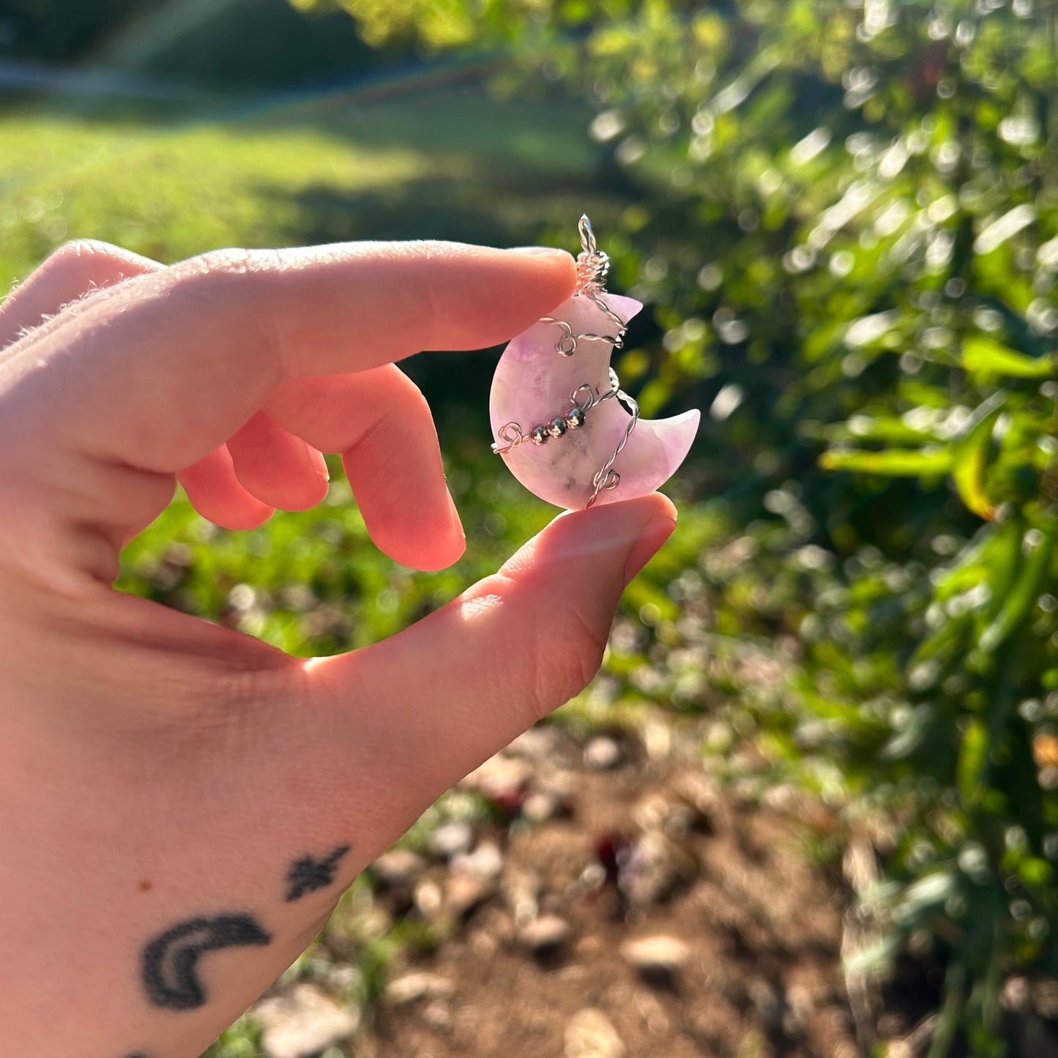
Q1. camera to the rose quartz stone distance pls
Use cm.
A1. Estimated at 22.7 centimetres.

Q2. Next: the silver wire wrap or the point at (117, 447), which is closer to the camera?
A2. Going with the point at (117, 447).

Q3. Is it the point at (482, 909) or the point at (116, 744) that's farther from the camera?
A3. Probably the point at (482, 909).

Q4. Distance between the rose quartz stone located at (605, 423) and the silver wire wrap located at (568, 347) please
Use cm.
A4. Somewhere around 1.2 centimetres.

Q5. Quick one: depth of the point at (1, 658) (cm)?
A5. Approximately 19.8 centimetres.

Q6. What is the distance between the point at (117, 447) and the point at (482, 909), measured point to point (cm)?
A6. Just about 16.8 centimetres.

